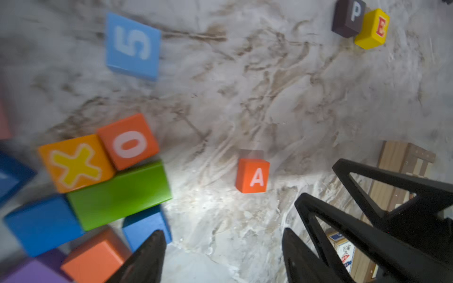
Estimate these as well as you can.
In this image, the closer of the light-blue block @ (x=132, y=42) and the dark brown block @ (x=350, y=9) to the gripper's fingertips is the light-blue block.
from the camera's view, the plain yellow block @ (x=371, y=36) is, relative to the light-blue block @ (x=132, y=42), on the right.
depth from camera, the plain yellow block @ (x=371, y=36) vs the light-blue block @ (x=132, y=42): farther
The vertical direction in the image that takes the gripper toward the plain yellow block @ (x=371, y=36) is up.
